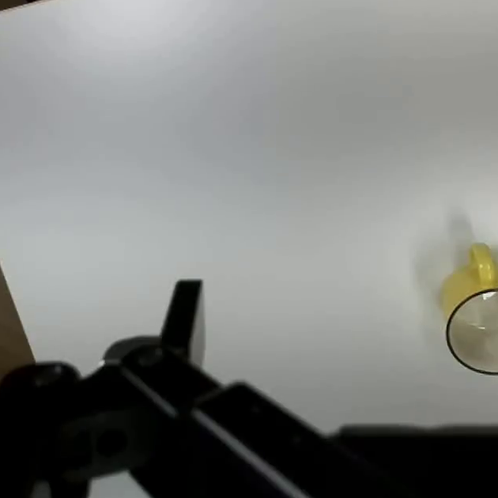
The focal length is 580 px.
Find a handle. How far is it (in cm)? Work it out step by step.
Pixel: (481, 254)
Edges: (476, 243), (491, 287)
Size in pixels = √((491 - 476)² + (287 - 243)²) = 46 px
Real size ≈ 4.6 cm
Distance from the camera = focal length · real size / size in pixels = 580 · 4.6 / 46 = 58.0 cm
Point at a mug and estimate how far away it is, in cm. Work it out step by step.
Pixel: (481, 286)
Edges: (479, 243), (481, 372)
Size in pixels = √((481 - 479)² + (372 - 243)²) = 129 px
Real size ≈ 12.7 cm
Distance from the camera = focal length · real size / size in pixels = 580 · 12.7 / 129 = 57.1 cm
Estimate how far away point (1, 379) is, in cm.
201.7
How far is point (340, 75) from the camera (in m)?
0.584
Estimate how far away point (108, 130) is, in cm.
64.8
